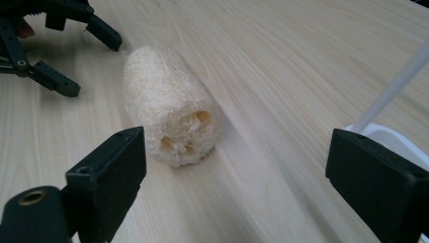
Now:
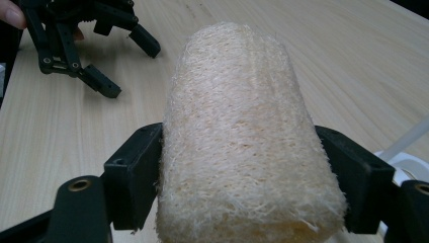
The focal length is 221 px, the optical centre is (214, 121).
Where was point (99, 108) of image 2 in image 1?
[58, 109]
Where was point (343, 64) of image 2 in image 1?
[312, 42]
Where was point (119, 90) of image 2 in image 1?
[78, 87]
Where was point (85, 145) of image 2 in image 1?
[43, 149]
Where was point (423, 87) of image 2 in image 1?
[390, 59]
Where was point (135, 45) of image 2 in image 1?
[94, 38]
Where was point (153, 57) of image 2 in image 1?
[115, 50]
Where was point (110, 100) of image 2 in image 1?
[71, 99]
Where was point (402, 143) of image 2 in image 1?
[370, 113]
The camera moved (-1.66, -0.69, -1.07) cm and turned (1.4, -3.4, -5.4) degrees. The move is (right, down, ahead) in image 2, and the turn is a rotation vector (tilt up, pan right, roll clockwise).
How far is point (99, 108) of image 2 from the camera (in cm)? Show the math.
Same point in image 1: (58, 109)
Lens distortion: small
With the camera's turn undone = (58, 109) rotated by (-1.4, 3.4, 5.4) degrees = (79, 101)
Shift in x = 79 − 99 = -20 px
Pixels from centre = 79 − 214 = -135 px
Depth = (focal length × move right − pixels from centre × move ahead) / shift = (221 × (-1.66) − (-135) × (-1.07)) / (-20) = (-366.86 − 144.45) / (-20) = -511.31 / (-20) = 25.6 cm
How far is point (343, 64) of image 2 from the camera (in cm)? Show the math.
Same point in image 1: (312, 42)
Lens distortion: small
With the camera's turn undone = (312, 42) rotated by (-1.4, 3.4, 5.4) degrees = (334, 56)
Shift in x = 334 − 343 = -9 px, too small to triangulate
Depth ≈ 28.0 cm
